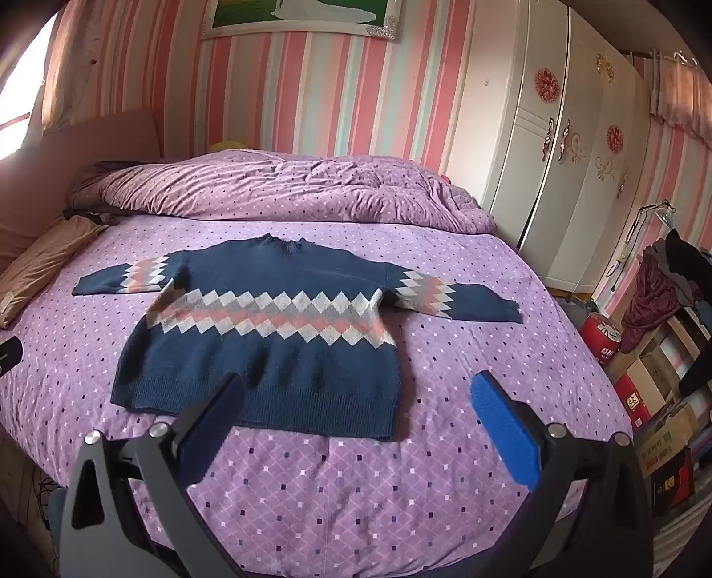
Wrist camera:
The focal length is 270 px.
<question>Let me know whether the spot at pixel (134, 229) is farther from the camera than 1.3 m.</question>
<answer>No.</answer>
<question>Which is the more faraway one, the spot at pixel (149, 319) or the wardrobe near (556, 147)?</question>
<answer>The wardrobe near (556, 147).</answer>
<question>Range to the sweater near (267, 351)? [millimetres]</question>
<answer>477 mm.</answer>
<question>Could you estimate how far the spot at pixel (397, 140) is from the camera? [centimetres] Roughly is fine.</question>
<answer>169 cm.</answer>
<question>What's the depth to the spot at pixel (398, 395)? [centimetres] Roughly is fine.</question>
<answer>43 cm.</answer>
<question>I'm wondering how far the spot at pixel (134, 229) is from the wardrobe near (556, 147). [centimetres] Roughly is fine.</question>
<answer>218 cm.</answer>
